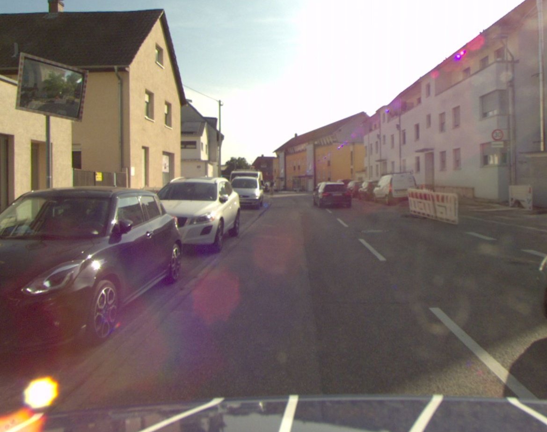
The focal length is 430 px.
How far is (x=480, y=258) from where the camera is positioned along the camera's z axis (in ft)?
29.6

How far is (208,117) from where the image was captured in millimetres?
47248

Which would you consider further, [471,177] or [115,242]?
[471,177]

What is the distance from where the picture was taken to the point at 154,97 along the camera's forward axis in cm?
2061

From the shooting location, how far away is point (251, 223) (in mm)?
16941

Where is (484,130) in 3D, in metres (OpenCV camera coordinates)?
(12.13, -4.90, 23.53)

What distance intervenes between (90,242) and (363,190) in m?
26.6

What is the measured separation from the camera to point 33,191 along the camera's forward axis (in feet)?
43.7

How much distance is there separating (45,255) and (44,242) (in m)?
1.59

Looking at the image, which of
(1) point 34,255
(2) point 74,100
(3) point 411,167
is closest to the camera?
(1) point 34,255

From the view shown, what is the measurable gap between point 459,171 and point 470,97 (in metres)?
4.93

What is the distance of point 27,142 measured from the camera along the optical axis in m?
11.5

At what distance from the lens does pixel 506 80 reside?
21.7 meters

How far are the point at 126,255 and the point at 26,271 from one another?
1.10 meters

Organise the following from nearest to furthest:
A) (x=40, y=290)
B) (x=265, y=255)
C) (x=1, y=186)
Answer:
(x=40, y=290) < (x=265, y=255) < (x=1, y=186)

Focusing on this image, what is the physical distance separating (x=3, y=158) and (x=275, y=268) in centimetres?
767

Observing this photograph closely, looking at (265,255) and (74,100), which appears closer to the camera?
(74,100)

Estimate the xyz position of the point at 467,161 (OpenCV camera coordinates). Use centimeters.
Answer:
(1215, -339, 2577)

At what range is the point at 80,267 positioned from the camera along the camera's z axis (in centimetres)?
411

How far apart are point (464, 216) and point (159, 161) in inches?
566

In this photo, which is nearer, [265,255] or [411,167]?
[265,255]

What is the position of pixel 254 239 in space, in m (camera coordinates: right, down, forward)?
(-0.52, 0.65, 12.55)

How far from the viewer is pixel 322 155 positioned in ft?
238
